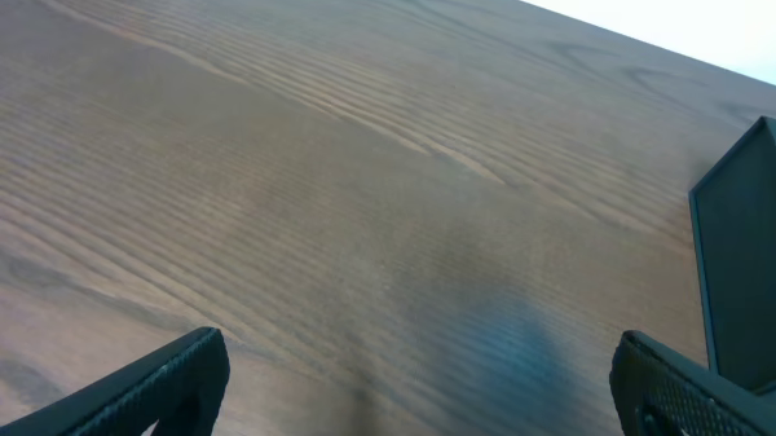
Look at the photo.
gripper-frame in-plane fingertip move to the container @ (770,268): Right by 20.0 cm / down by 6.4 cm.
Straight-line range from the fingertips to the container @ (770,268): 24.4 cm.
